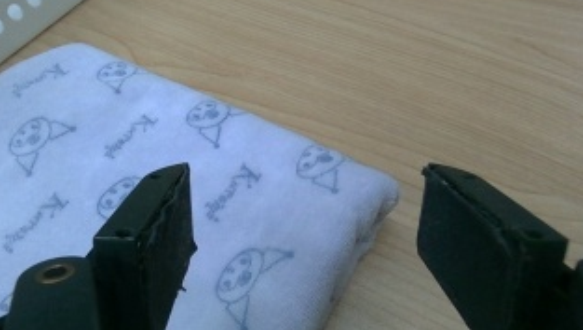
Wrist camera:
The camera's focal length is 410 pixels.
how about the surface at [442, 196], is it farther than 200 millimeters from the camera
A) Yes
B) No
B)
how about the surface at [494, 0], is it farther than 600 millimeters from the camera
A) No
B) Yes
A)
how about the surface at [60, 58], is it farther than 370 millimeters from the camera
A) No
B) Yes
A)
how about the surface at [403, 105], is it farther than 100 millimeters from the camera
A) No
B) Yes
B)
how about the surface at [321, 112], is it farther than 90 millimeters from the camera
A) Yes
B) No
A)
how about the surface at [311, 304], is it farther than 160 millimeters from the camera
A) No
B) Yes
A)
